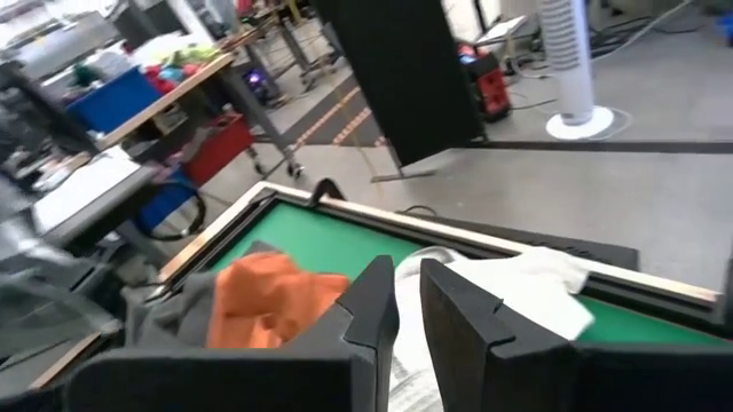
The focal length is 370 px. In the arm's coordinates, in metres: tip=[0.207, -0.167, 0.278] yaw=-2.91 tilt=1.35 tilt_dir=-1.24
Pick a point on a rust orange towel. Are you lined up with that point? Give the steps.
Rust orange towel: at (273, 296)
Spot straight below the gripper: below the image
Offset right in the image ≈ -0.230 m
Offset up in the image ≈ 0.233 m
Image right, in the arm's axes = (cos(yaw), sin(yaw)) = (cos(-2.91), sin(-2.91)) = (-0.973, -0.230)
Image up, in the arm's axes = (-sin(yaw), cos(yaw)) = (0.230, -0.973)
Move = offset right · image right + offset up · image up = -0.230 · (-0.973, -0.230) + 0.233 · (0.230, -0.973) = (0.277, -0.174) m
New position = tip + move = (0.207, -0.167) + (0.277, -0.174) = (0.484, -0.341) m
Length of the move = √(0.277² + (-0.174)²) = 0.327 m
Lined up (within 0.02 m)? 0.327 ≥ 0.02, so no
